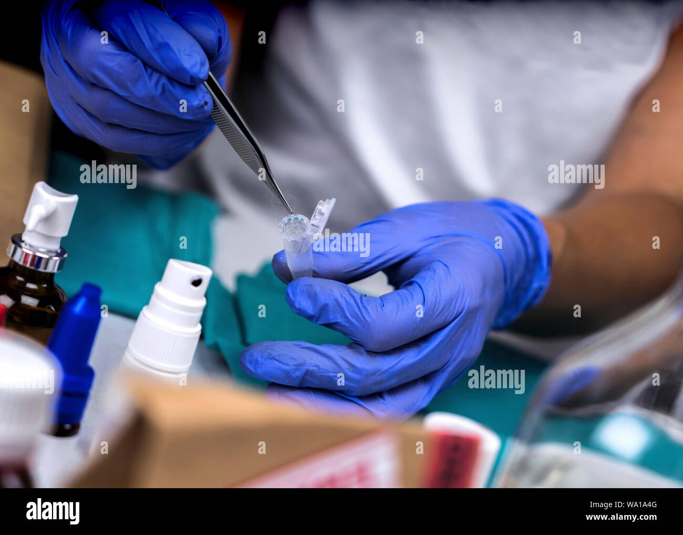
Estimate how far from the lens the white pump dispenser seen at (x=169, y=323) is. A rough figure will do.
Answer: 276mm
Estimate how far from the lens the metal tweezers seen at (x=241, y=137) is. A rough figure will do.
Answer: 375mm
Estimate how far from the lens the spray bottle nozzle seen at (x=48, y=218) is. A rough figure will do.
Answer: 271mm
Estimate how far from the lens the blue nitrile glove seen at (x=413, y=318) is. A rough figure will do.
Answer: 357mm
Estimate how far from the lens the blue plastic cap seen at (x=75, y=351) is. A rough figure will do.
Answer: 246mm
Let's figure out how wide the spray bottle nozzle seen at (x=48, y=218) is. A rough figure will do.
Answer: 19mm
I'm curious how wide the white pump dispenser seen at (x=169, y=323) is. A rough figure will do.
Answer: 19mm
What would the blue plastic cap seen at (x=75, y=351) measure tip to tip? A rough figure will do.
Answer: 37mm
